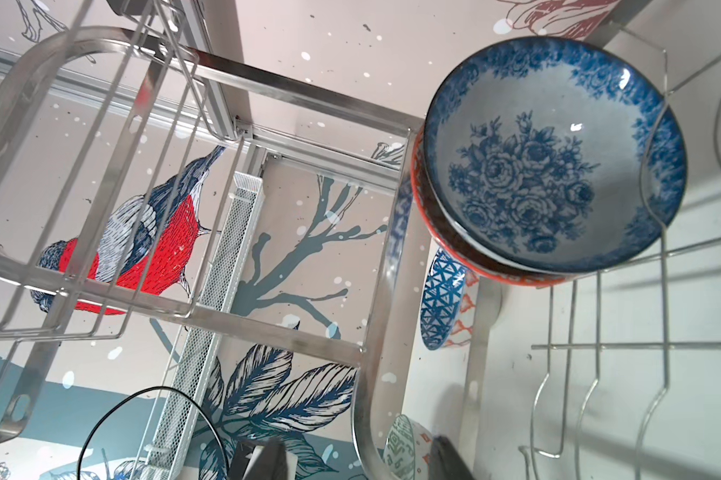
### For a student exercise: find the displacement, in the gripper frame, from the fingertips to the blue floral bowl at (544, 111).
right: 11.2cm, then up: 5.8cm, then forward: 16.1cm

